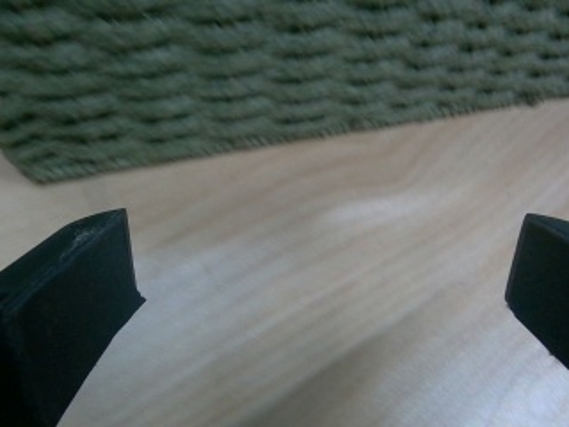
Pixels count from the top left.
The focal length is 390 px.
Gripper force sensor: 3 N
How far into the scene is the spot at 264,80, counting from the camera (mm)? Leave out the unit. 148
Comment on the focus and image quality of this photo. The image is soft, slightly blurry and grainy.
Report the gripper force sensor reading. 3 N
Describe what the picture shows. A green, coarsely woven or knitted item lies on a light wood-grain surface, with two dark gripper fingers at the left and right edges.
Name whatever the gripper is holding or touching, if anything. Nothing visible
